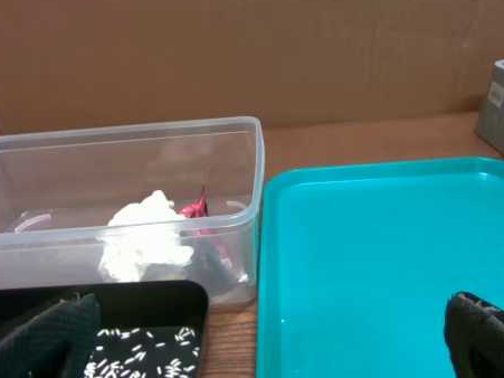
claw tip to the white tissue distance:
7 in
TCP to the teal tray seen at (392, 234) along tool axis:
9 in
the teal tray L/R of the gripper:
right
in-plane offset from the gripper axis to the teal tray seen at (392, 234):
right 5 in; down 5 in
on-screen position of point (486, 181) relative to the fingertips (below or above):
above
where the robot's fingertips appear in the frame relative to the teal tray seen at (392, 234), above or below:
below
